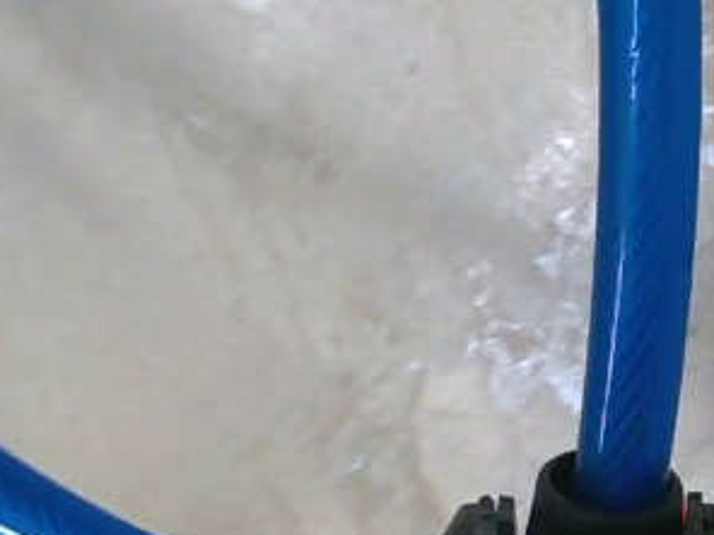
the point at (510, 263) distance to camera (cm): 19.1
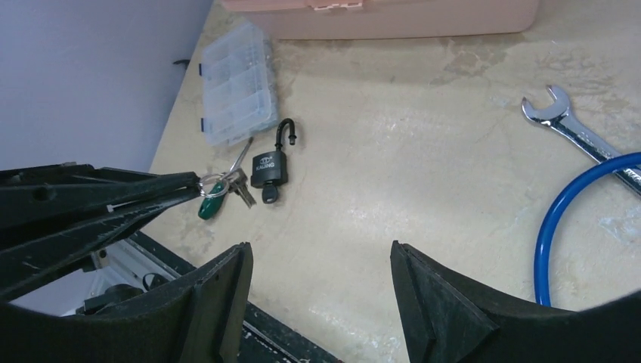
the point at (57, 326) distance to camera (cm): 4.2
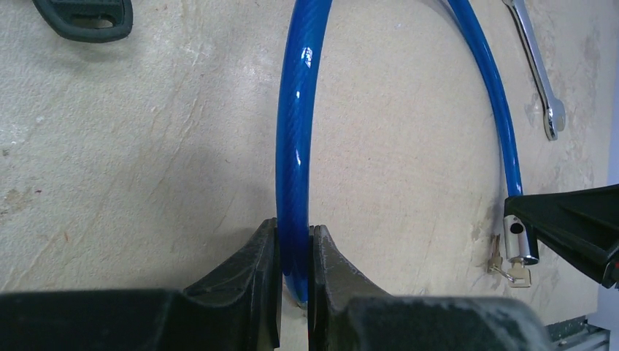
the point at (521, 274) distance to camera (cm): 27.8
